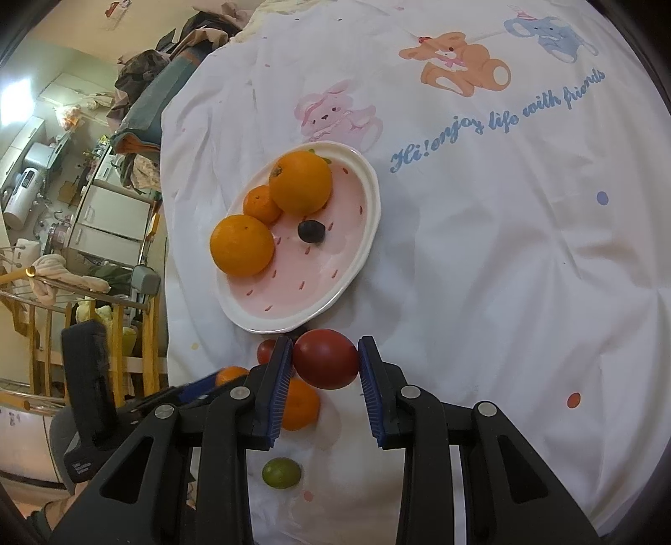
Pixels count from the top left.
Find a white tablecloth and give the pixel. Not visible? Then just say "N/A".

(503, 252)

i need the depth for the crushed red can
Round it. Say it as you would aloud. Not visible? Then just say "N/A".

N/A

Give the pixel coordinates of a red tomato. Not visible? Then just say "N/A".

(326, 364)

Do you have the dark grape in sight? Answer yes or no.

yes

Give the pixel coordinates of the pink oval plate. Not visible? Then just say "N/A".

(333, 296)

